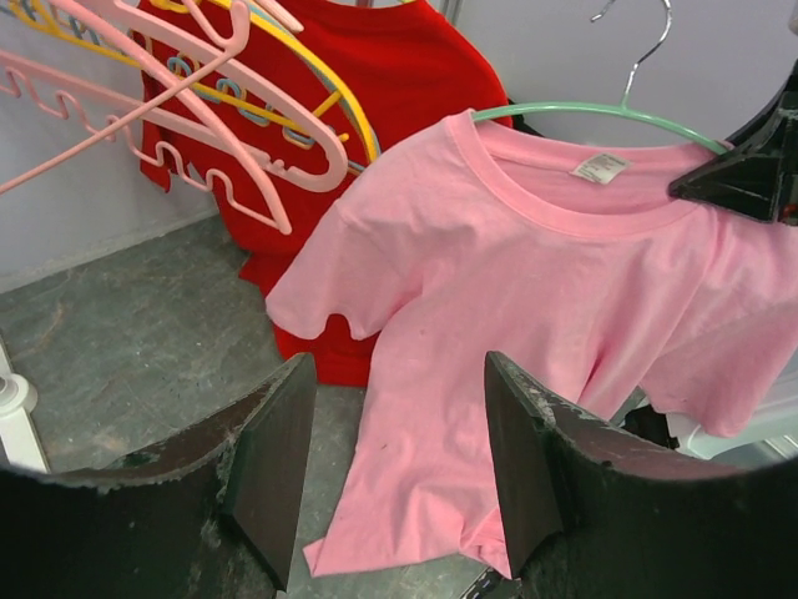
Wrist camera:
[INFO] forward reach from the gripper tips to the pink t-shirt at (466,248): 9 inches.
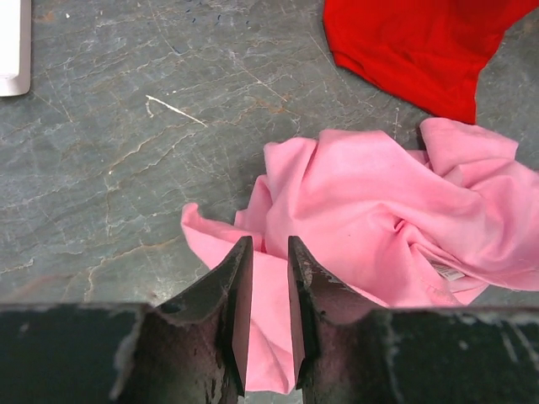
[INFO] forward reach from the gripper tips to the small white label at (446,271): 2 inches.
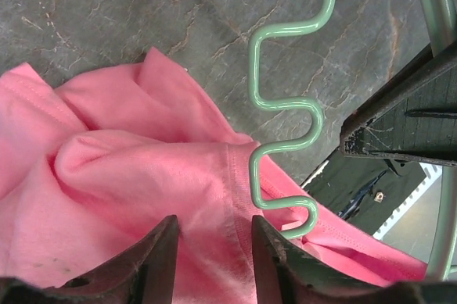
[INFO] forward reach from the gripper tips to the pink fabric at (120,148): 1 inch.
